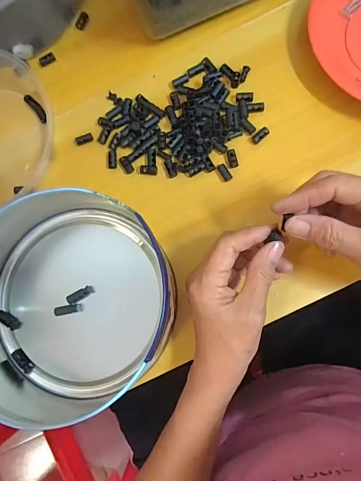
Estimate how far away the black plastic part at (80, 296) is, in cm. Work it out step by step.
Edge pixels: (67, 302), (93, 287)
True span ≈ 3.1 cm
Apparent span = sqrt((93 - 67)^2 + (302 - 287)^2) = 30 px
Focal length ≈ 330 px
Depth = focal length * true span / apparent span = 330 * 3.1 / 30 = 34.1 cm
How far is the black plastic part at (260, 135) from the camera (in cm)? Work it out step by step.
Edge pixels: (252, 142), (268, 128)
True span ≈ 2.2 cm
Apparent span = sqrt((268 - 252)^2 + (142 - 128)^2) = 21 px
Depth = focal length * true span / apparent span = 330 * 2.2 / 21 = 34.6 cm
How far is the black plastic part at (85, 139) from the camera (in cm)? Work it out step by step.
Edge pixels: (74, 142), (93, 136)
True span ≈ 2.1 cm
Apparent span = sqrt((93 - 74)^2 + (142 - 136)^2) = 20 px
Depth = focal length * true span / apparent span = 330 * 2.1 / 20 = 34.6 cm
